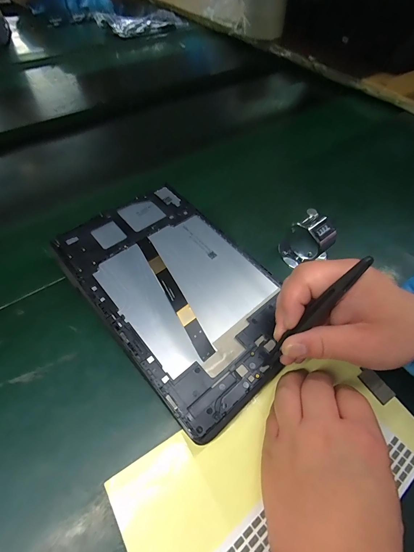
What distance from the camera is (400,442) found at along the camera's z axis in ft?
0.740

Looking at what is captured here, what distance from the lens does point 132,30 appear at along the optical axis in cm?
71.8

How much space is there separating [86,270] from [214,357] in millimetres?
149

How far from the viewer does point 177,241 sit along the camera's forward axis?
30.2 centimetres

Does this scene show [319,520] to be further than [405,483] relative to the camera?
No

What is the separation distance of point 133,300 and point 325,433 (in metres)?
0.182

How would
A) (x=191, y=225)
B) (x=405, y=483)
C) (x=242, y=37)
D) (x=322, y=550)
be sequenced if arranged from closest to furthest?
(x=322, y=550), (x=405, y=483), (x=191, y=225), (x=242, y=37)

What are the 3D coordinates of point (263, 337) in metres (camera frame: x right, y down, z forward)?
(0.049, 0.053, 0.243)

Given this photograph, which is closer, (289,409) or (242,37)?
(289,409)

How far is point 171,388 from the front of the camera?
0.713 ft

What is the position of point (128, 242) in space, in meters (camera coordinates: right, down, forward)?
(-0.083, -0.035, 0.297)

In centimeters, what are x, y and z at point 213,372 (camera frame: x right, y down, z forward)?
(0.5, 7.7, 22.6)

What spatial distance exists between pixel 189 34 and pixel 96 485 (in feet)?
3.092

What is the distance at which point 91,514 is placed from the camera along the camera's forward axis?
19.4cm

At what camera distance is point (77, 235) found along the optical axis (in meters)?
0.298

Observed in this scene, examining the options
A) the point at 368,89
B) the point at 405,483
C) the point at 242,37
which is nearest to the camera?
the point at 405,483

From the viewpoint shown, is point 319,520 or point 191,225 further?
point 191,225

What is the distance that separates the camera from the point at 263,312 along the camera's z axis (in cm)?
25.5

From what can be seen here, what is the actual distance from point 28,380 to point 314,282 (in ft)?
0.802

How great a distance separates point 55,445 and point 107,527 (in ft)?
0.221

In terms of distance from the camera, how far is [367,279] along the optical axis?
184 millimetres

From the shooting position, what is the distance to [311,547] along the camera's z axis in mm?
150
